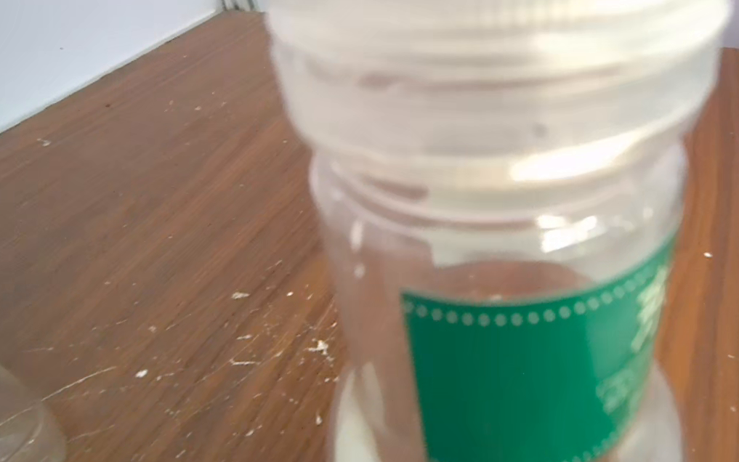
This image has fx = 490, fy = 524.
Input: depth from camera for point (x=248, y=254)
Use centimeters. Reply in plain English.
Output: Depth: 33.5 cm.
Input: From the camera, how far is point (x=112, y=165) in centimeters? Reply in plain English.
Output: About 44.6 cm from the camera.
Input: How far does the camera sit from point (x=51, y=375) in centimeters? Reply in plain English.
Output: It's 29.9 cm away.
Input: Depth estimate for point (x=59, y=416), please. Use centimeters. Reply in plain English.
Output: About 28.0 cm from the camera.
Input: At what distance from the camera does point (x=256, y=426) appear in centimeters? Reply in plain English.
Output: About 24.9 cm from the camera.
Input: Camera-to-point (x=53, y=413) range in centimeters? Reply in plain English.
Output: Its depth is about 28.2 cm.
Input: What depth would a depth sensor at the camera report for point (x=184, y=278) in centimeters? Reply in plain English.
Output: Estimated at 33.2 cm.
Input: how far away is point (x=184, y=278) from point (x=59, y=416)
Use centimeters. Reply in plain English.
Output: ~8.4 cm
